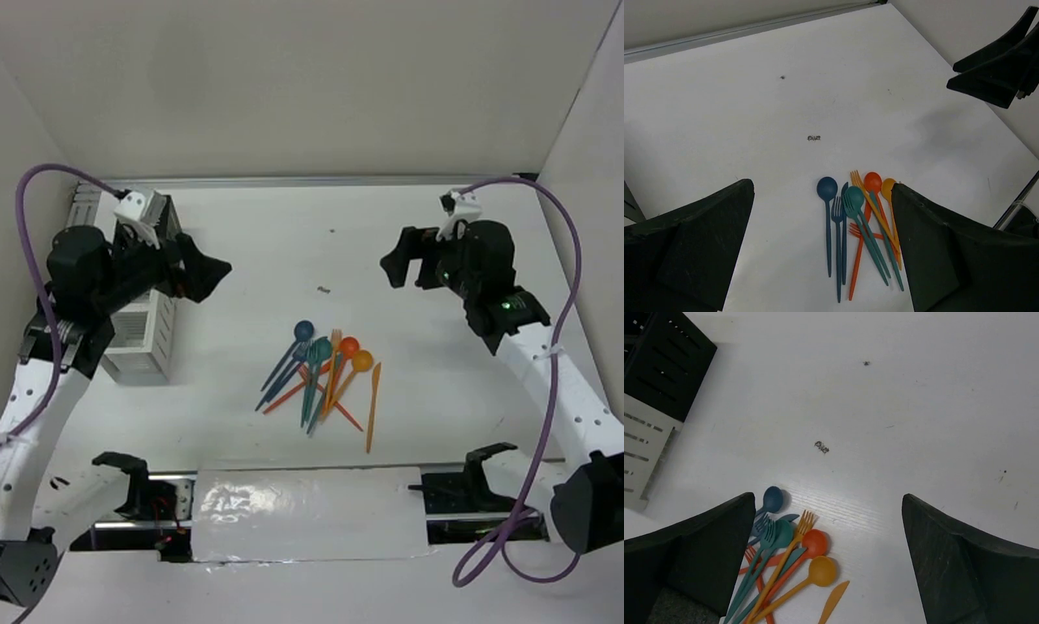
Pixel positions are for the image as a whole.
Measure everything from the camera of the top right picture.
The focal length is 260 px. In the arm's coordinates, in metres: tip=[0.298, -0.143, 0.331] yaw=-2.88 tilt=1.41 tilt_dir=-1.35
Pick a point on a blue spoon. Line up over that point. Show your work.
Blue spoon: at (827, 188)
Going straight down, the gripper lands at: (773, 261)
Error right in the picture ≈ 0.082 m
Error up in the picture ≈ 0.129 m
Picture right, in the arm's axes = (cos(yaw), sin(yaw)) = (cos(-2.88), sin(-2.88)) = (-0.966, -0.259)
Picture up, in the arm's axes = (-sin(yaw), cos(yaw)) = (0.259, -0.966)
Move = error right × picture right + error up × picture up = 0.082 × (-0.966, -0.259) + 0.129 × (0.259, -0.966) = (-0.046, -0.146) m
Target = tip + move = (0.298, -0.143) + (-0.046, -0.146) = (0.252, -0.289) m
Distance to move = √((-0.046)² + (-0.146)²) = 0.153 m
Lined up before moving (within 0.02 m)? 0.153 ≥ 0.02, so no
